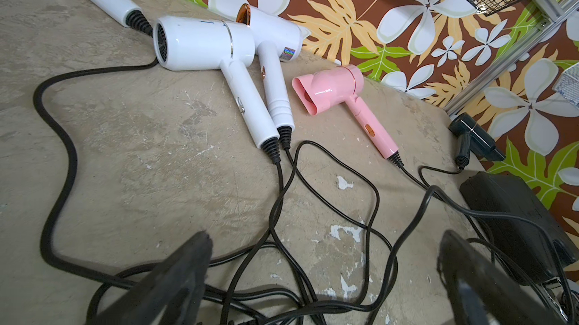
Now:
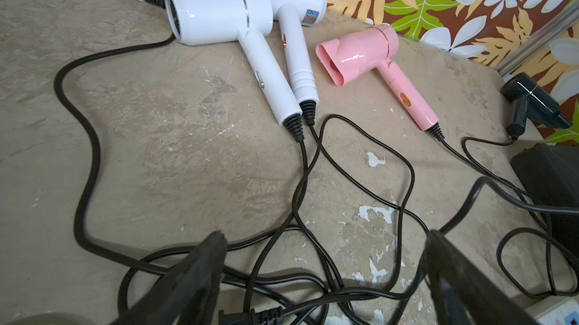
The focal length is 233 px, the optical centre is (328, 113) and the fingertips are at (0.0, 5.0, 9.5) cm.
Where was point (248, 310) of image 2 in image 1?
[226, 322]
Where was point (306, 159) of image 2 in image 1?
[282, 180]
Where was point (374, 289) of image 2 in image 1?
[346, 303]
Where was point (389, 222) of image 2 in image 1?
[357, 240]
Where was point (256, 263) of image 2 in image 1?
[233, 279]
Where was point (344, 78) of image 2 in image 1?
[317, 108]
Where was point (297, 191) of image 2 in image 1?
[273, 210]
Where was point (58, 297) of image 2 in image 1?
[16, 318]
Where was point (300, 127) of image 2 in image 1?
[277, 150]
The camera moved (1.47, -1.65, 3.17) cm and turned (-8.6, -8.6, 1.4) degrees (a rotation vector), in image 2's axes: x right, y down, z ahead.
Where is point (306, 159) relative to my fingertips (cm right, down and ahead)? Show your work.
Match in image 1: (282, 180)
Lens distortion: small, but non-square pixels can throw off triangulation
Depth by eye ≈ 27.4 cm
Right of the camera ≈ -2.6 cm
Down from the camera ≈ 5.0 cm
From the fingertips = (right, down, depth) - fingertips = (-2.6, 5.0, 27.4) - (0.0, 5.0, 9.5) = (-2.6, 0.0, 17.9) cm
Is that point where the fingertips would close? no
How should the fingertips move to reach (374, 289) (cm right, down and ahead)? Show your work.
Match in image 1: (346, 303)
Lens distortion: small
Without the rotation = (346, 303) rotated by (8.6, 8.6, -1.4) degrees = (382, 253)
Shift in y = 253 - 289 = -36 px
Pixels from centre = 253 - 113 = 140 px
Depth = (focal length · move down - pixels from centre · move ahead) / shift = (233 · (-1.65) - 140 · 3.17) / (-36) = (-384.45 - 443.8) / (-36) = -828.25 / (-36) = 23.0 cm
Right of the camera ≈ 4.6 cm
Down from the camera ≈ 16.3 cm
From the fingertips = (right, down, depth) - fingertips = (4.6, 16.3, 23.0) - (0.0, 5.0, 9.5) = (4.6, 11.3, 13.5) cm
Is that point where the fingertips would close? no
